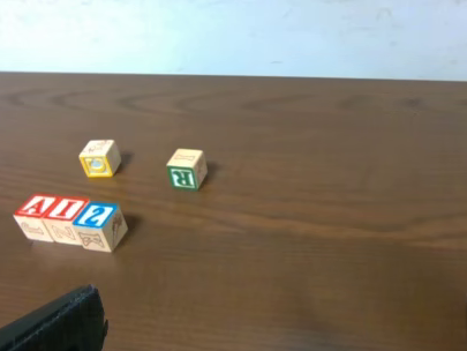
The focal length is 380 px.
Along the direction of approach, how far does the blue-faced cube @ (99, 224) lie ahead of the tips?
Estimated 7.6 inches.
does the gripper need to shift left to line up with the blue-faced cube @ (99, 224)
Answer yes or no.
Yes
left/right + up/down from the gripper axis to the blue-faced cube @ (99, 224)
You'd move 5.9 inches to the left and 3.7 inches down.
